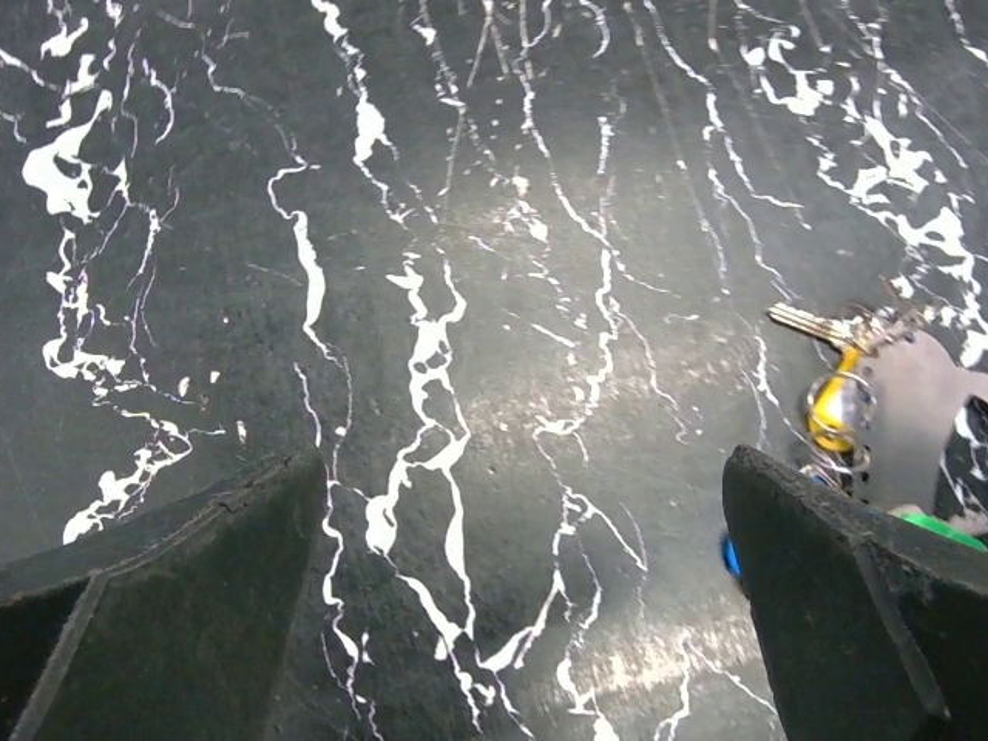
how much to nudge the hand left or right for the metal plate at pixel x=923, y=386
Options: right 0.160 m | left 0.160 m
right 0.160 m
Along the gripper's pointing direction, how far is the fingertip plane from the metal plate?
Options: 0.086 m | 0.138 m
0.086 m
